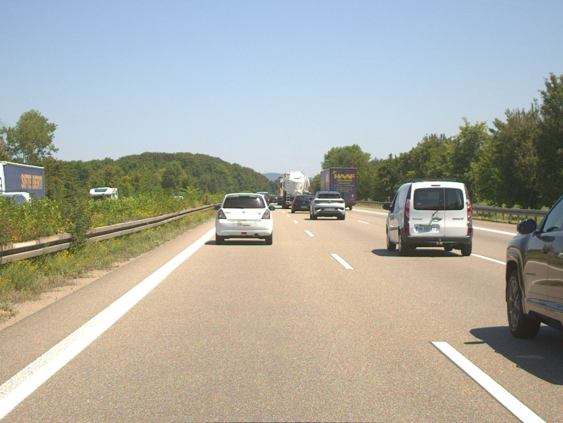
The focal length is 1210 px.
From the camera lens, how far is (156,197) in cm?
4421

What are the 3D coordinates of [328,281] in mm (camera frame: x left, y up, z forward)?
(-797, -1189, 20638)

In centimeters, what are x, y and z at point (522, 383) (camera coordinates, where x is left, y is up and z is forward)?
(-197, -139, 985)

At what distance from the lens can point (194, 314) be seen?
15.0 m

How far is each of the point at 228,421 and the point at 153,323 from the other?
6.05 metres

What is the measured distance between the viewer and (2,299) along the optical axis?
599 inches

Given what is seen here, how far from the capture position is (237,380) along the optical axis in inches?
385

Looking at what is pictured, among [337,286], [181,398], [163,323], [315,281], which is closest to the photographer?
[181,398]

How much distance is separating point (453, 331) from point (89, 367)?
4591 millimetres

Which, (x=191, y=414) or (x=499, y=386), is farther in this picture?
(x=499, y=386)

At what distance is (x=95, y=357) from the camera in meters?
11.2

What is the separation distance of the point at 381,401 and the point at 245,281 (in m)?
11.6

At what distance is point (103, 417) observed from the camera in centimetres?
820

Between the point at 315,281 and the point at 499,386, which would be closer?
the point at 499,386

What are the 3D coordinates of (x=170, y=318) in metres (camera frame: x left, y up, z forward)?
(1.35, -1.29, 14.63)

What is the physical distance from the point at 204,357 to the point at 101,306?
5088mm

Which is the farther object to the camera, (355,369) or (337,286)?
(337,286)

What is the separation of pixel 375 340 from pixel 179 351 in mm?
2198

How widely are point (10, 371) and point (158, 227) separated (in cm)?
2446

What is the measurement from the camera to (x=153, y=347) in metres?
12.0

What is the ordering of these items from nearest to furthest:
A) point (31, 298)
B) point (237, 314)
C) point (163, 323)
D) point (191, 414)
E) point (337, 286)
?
point (191, 414) < point (163, 323) < point (237, 314) < point (31, 298) < point (337, 286)

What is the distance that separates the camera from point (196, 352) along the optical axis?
11.6m

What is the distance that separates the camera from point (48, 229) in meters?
20.5
